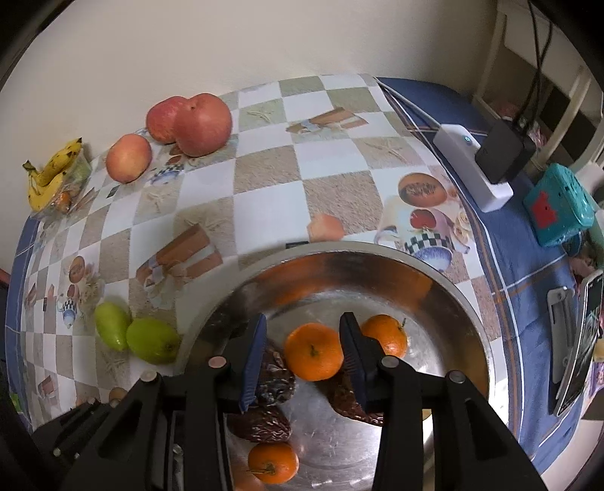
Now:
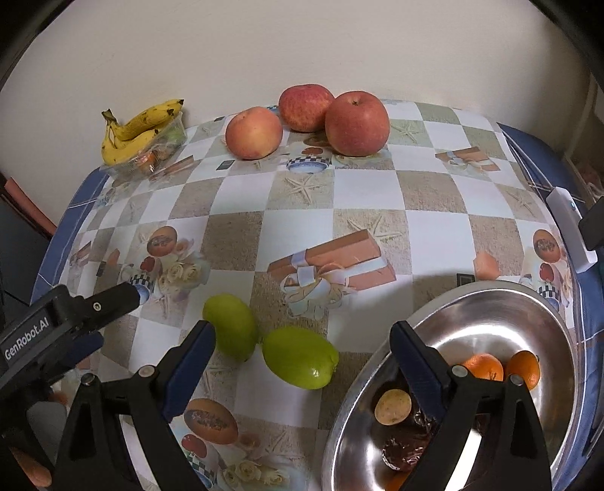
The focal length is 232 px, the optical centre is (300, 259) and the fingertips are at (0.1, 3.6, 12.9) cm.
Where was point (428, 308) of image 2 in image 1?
[230, 285]
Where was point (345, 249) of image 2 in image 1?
[182, 245]
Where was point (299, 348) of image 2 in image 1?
[142, 333]
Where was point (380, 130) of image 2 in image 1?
[216, 125]
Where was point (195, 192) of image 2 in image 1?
[93, 222]
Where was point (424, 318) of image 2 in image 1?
[226, 295]
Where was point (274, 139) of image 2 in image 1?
[141, 160]
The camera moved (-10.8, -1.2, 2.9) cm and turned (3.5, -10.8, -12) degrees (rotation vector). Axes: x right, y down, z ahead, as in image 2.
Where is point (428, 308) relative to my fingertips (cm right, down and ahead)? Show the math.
Same point in image 1: (230, 285)
Lens distortion: too large to triangulate
Estimated depth ≈ 13.3 cm
Right of the camera ≈ 8.4 cm
Down from the camera ≈ 3.2 cm
From the fingertips = (right, down, depth) − fingertips = (8.4, 3.2, 13.3) − (0.1, 3.6, 12.9) = (8.3, -0.4, 0.4) cm
Between the fingers? no
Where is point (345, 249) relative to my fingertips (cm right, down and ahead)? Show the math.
Same point in image 1: (182, 245)
Lens distortion: too large to triangulate
Estimated depth ≈ 19.4 cm
Right of the camera = (x − centre x) × depth ÷ focal length = (345 − 300) × 19.4 ÷ 232 = 3.8 cm
Down from the camera = (y − centre y) × depth ÷ focal length = (249 − 259) × 19.4 ÷ 232 = -0.8 cm
From the fingertips = (right, down, depth) − fingertips = (3.8, -0.8, 19.4) − (0.1, 3.6, 12.9) = (3.7, -4.4, 6.5) cm
Between the fingers? no
